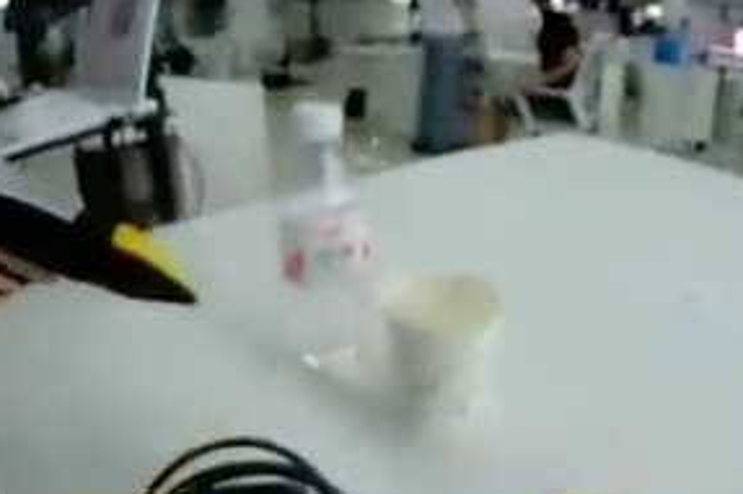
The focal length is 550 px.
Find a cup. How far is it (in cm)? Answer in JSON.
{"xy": [443, 319], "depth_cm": 29.5}
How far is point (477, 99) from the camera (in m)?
3.62
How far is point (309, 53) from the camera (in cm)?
539.1
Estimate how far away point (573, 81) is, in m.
2.63
